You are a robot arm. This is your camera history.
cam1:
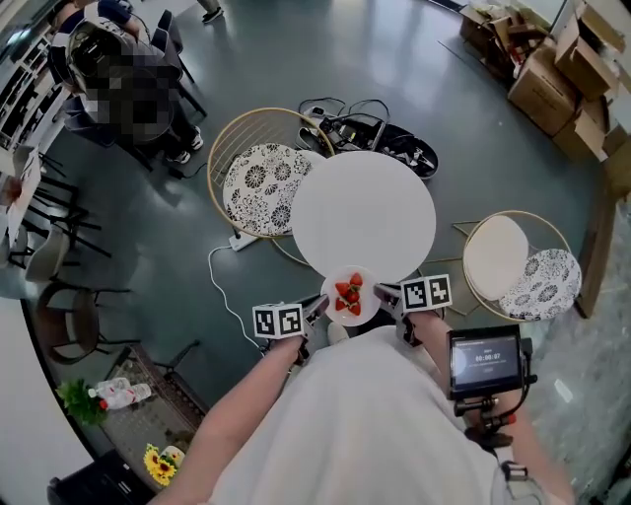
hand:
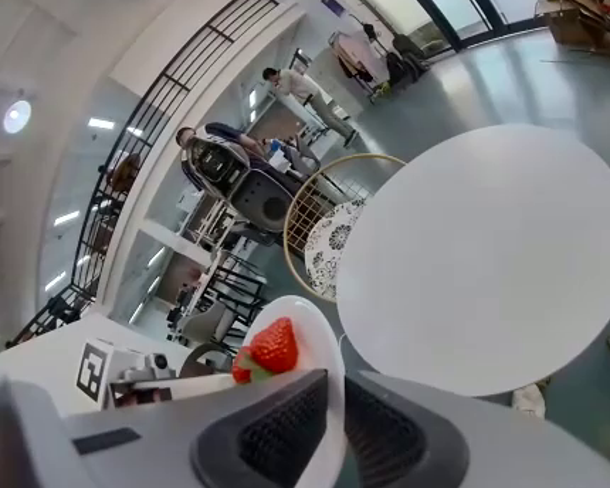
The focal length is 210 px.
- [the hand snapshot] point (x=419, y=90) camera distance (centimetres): 262.2
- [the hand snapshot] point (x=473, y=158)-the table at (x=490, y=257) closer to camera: table at (x=490, y=257)
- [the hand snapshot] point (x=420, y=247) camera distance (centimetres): 31.4
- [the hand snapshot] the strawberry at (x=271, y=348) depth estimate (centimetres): 12.8
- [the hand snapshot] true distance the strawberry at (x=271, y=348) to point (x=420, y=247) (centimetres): 28.5
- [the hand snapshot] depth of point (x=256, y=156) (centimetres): 136.8
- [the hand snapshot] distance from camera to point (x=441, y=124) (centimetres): 177.3
